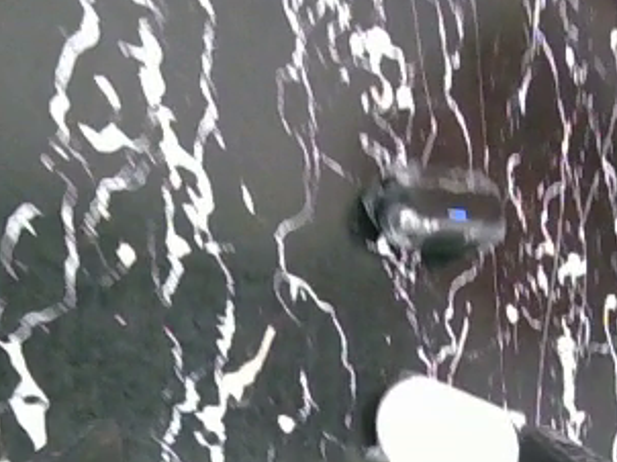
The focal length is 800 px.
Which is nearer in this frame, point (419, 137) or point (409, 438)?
point (409, 438)

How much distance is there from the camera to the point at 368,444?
0.325 m

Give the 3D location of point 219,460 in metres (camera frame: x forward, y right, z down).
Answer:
(0.294, -0.034, 0.087)

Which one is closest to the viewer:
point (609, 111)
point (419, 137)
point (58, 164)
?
point (58, 164)

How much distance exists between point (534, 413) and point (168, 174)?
202 mm

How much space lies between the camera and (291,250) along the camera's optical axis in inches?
13.45

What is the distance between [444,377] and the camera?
35.5 cm

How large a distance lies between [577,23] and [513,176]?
0.420 feet

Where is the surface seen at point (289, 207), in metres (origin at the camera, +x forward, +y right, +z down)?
(0.349, -0.008, -0.009)

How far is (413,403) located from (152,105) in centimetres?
16.4

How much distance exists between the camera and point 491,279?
1.271 feet

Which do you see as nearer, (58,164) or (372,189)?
(58,164)

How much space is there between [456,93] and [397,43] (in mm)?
39

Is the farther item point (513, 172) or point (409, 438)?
point (513, 172)

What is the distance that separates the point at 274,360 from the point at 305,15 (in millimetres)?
169

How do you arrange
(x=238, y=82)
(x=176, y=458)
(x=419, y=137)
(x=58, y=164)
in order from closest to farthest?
1. (x=176, y=458)
2. (x=58, y=164)
3. (x=238, y=82)
4. (x=419, y=137)

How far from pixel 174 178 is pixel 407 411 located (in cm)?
13.5

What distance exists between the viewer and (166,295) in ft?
1.013

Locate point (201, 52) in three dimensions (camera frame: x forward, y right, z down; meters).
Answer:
(0.357, -0.046, -0.075)

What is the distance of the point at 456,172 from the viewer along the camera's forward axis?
1.207 feet

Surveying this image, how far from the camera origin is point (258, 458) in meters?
0.301

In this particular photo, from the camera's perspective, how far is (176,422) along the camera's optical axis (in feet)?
0.958

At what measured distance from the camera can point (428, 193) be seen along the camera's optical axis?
354mm
